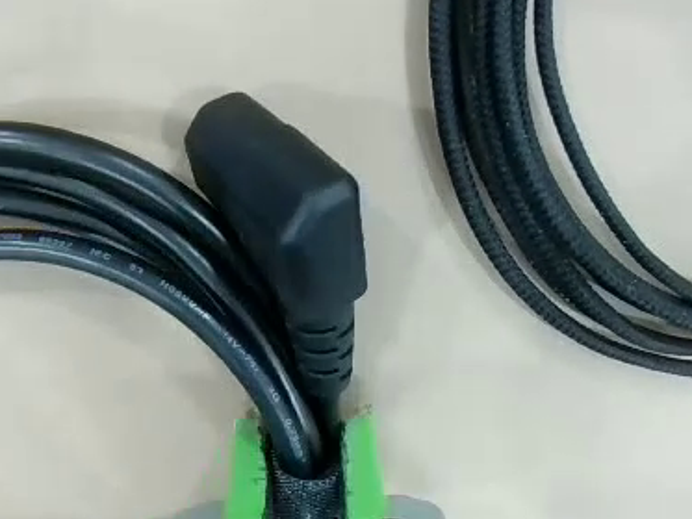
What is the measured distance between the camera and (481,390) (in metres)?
0.157

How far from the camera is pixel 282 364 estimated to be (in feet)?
0.418

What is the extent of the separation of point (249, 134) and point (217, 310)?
0.034 meters

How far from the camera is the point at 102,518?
153mm

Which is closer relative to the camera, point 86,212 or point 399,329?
point 86,212

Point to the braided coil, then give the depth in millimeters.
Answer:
(486, 158), 134 millimeters

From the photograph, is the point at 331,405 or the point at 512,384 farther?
the point at 512,384

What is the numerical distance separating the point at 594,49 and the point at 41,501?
0.562 feet

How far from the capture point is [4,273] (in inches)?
5.34

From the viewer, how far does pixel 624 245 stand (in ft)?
0.477

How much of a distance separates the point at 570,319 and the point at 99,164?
10.6 centimetres

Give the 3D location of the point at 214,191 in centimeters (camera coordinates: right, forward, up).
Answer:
(-2.4, 12.1, 1.2)

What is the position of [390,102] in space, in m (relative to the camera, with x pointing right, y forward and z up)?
(0.009, 0.138, 0.033)

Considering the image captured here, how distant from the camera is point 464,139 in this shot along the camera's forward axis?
5.33 inches

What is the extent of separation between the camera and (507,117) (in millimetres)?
128

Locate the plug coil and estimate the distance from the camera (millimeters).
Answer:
(245, 341), 126 millimeters

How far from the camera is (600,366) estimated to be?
0.525 ft

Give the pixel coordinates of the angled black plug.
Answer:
[281,212]

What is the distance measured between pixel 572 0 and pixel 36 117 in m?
0.119
